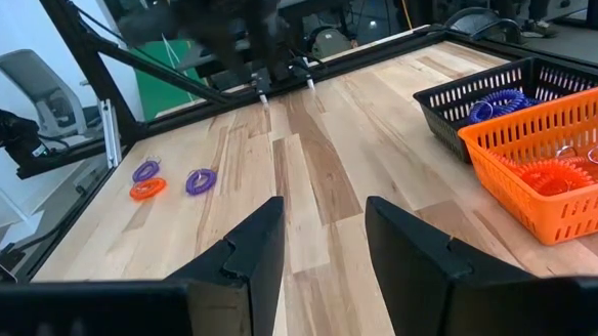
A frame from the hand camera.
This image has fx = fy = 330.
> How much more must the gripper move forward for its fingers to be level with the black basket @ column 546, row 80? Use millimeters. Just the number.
290
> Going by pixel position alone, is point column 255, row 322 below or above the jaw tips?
below
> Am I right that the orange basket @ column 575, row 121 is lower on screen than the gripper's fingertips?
no
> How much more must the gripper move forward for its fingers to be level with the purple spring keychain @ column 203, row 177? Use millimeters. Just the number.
357
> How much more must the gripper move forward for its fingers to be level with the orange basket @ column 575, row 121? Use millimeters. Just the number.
200
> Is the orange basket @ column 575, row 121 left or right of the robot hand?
right
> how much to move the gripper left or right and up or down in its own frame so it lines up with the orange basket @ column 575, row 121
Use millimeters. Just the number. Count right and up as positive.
[245, -24]
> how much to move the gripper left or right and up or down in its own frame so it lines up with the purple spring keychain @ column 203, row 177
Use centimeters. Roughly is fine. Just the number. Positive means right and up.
[-15, -15]
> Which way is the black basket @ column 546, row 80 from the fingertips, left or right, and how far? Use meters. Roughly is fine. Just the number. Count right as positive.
0.27
